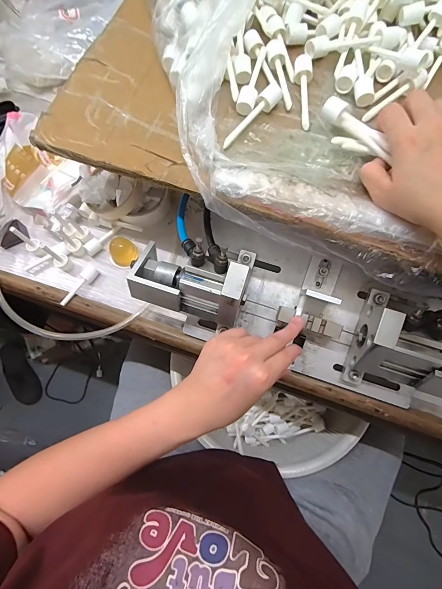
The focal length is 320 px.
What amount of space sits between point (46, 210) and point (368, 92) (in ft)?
1.382

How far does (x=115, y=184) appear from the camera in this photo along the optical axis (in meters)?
0.444

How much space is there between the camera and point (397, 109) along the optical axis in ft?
0.897

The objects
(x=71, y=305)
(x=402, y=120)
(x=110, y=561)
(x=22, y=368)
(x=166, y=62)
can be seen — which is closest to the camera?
(x=110, y=561)

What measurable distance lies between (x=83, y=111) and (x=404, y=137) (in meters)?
0.326

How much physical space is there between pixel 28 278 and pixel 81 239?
9.6 cm

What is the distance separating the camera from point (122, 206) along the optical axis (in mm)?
435

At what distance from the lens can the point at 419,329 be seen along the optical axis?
314 mm

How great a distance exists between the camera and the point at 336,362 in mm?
380

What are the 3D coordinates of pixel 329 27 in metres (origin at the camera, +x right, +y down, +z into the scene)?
(0.116, -0.286, 0.341)

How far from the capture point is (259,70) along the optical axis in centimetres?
34.2

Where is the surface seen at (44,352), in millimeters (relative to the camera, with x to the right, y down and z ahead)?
(-598, 196, 1080)

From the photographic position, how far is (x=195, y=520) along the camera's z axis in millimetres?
246

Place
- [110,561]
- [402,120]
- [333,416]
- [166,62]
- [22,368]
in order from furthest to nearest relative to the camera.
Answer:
[22,368], [333,416], [166,62], [402,120], [110,561]

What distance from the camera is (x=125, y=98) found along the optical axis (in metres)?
0.357

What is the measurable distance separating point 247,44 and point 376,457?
63.2 centimetres

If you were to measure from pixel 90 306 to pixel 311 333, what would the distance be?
0.951 ft

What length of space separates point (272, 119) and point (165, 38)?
0.149 m

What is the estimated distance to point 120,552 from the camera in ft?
0.672

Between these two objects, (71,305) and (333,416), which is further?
(333,416)

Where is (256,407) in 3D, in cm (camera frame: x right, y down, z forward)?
(6.8, 21.5, 60.7)

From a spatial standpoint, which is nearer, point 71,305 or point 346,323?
point 346,323

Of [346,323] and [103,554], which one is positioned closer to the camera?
[103,554]
